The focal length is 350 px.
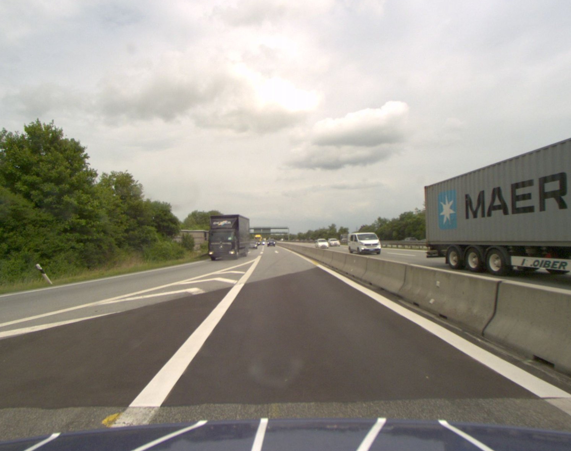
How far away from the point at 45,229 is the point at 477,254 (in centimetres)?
2191

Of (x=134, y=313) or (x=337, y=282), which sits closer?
(x=134, y=313)

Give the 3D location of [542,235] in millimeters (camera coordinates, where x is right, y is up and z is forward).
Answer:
(7447, -347, 10659)

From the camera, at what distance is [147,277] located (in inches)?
667

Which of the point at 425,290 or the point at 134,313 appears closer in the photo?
the point at 425,290

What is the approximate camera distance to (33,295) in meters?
12.1

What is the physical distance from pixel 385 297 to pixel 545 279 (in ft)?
21.2

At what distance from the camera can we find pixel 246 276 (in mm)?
15506

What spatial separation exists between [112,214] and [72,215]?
6.74 metres

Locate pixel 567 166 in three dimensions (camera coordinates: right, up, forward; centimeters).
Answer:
(741, 153, 980)

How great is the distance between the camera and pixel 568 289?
32.5 feet

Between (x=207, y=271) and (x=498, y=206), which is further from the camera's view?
(x=207, y=271)

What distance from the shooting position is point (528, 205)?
1125cm

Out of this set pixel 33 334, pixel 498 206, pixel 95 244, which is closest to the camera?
pixel 33 334

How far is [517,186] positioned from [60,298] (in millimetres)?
15336

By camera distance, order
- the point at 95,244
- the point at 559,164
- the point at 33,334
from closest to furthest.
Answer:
the point at 33,334 < the point at 559,164 < the point at 95,244

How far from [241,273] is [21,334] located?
1119 centimetres

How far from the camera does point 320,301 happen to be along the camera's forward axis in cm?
894

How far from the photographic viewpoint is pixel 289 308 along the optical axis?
818 centimetres

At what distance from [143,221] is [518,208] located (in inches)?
1106

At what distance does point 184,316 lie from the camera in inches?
297

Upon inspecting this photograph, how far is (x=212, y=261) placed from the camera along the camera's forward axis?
2820cm

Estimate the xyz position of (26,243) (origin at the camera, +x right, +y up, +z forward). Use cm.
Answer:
(-1354, -96, 1722)
